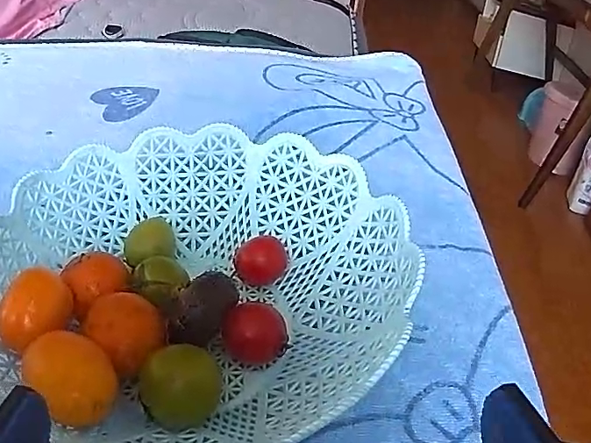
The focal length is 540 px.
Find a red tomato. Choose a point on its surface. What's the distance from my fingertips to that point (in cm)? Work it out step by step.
Where the fingertips would meet: at (264, 390), depth ≈ 12.9 cm
Red tomato: at (254, 329), depth ≈ 23.6 cm
Ahead = object depth − fingertip depth = 23.6 − 12.9 = 10.7 cm
Right of the fingertips ≈ -0.3 cm
Down from the fingertips ≈ 0.2 cm
Distance = √(ahead² + right² + down²) = √(10.7² + (-0.3)² + 0.2²) = 10.7 cm
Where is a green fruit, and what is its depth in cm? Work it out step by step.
Position in the image: (181, 380)
Opposite edges: (174, 344), (186, 429)
Apparent span = √((186 − 174)² + (429 − 344)²) = 86 px
Actual span ≈ 3.5 cm
Distance = focal length × actual span / apparent span = 540 × 3.5 / 86 = 22.0 cm
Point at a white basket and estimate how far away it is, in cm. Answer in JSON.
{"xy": [346, 293], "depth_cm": 26.0}
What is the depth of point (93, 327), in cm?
22.6
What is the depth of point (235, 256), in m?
0.286
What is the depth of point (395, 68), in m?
0.566
